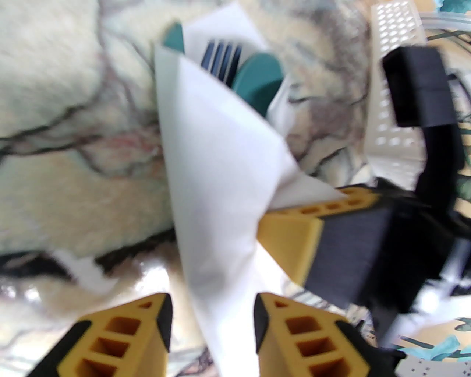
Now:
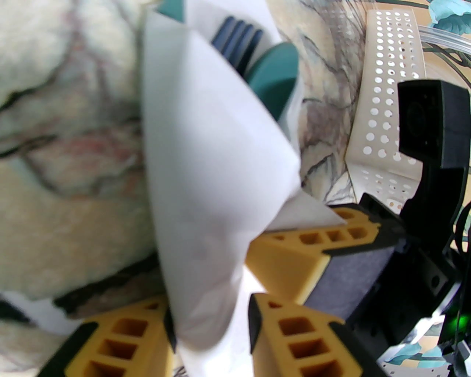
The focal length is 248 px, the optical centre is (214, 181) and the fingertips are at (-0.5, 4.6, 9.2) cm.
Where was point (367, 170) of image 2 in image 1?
[383, 159]
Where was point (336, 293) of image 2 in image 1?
[340, 260]
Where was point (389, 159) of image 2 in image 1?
[402, 146]
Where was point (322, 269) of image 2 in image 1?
[317, 233]
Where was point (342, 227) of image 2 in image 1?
[342, 200]
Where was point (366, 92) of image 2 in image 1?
[375, 85]
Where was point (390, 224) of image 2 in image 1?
[390, 192]
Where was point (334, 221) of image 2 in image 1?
[335, 195]
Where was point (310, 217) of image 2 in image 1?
[312, 194]
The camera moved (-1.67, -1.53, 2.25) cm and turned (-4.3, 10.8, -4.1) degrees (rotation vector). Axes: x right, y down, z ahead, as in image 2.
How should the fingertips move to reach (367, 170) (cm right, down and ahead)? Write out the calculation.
In image 1: (383, 159)
Lens distortion: too large to triangulate
Estimated depth ~ 19.1 cm
Right of the camera ~ 13.9 cm
Down from the camera ~ -1.0 cm
From the fingertips = (right, down, depth) - fingertips = (13.9, -1.0, 19.1) - (-0.5, 4.6, 9.2) = (14.4, -5.6, 9.9) cm
Between the fingers? no
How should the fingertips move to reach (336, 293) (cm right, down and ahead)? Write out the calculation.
In image 1: (340, 260)
Lens distortion: too large to triangulate
Estimated depth ~ 8.6 cm
Right of the camera ~ 5.2 cm
Down from the camera ~ 4.7 cm
From the fingertips = (right, down, depth) - fingertips = (5.2, 4.7, 8.6) - (-0.5, 4.6, 9.2) = (5.7, 0.1, -0.6) cm
Between the fingers? no
